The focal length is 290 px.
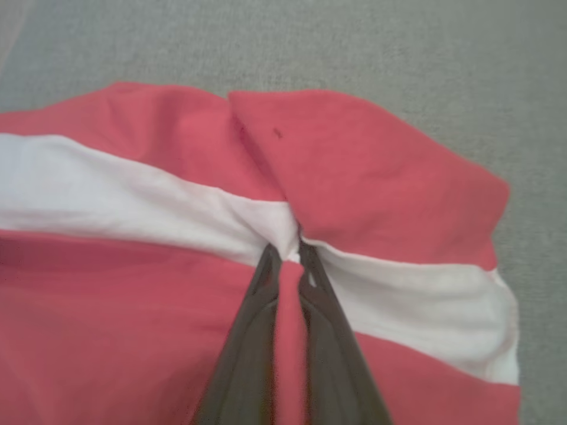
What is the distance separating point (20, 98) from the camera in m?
0.144

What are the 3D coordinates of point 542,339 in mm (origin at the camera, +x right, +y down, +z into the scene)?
(112, 55, 116)

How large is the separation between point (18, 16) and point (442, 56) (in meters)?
0.241

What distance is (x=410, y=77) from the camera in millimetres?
150

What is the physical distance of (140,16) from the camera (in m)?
0.160

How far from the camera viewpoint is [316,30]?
0.518 ft

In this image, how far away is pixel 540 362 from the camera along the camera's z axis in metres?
0.114

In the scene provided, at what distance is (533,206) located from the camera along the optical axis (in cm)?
13.1

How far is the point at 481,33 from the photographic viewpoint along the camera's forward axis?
0.163 m

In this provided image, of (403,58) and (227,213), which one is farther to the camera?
(403,58)

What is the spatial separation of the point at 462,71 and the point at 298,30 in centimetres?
9.1

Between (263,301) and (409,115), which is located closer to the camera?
(263,301)

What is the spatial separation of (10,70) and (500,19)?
0.912 feet

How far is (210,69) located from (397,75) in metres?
0.095

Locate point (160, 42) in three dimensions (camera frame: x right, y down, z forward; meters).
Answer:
(-0.064, -0.089, 0.154)

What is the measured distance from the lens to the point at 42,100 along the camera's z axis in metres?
0.143

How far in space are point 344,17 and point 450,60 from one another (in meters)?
0.062

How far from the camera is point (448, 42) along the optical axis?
0.159 metres

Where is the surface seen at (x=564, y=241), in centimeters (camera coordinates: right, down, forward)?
(13.2, 1.4, 12.7)

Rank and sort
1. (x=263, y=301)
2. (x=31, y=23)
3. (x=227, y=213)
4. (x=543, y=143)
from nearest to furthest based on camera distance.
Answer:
(x=263, y=301), (x=227, y=213), (x=543, y=143), (x=31, y=23)

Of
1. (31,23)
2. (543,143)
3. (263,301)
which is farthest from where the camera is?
(31,23)

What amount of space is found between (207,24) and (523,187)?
18.1 centimetres

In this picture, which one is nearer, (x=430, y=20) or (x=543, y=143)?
(x=543, y=143)
